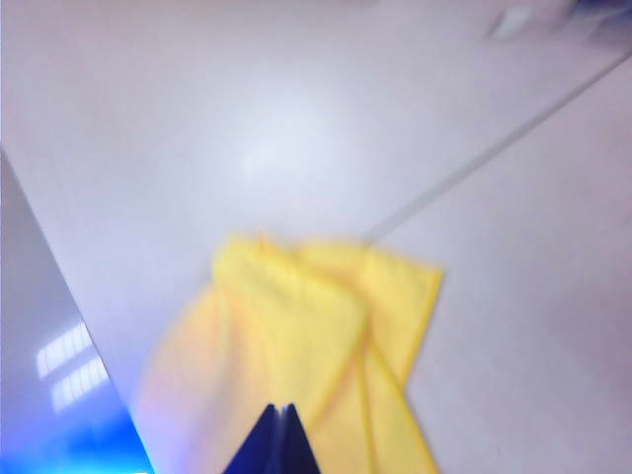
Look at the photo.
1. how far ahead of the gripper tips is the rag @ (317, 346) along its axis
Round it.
That'd be 15 cm.
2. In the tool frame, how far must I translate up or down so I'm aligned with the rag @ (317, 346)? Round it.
Go 13 cm down.
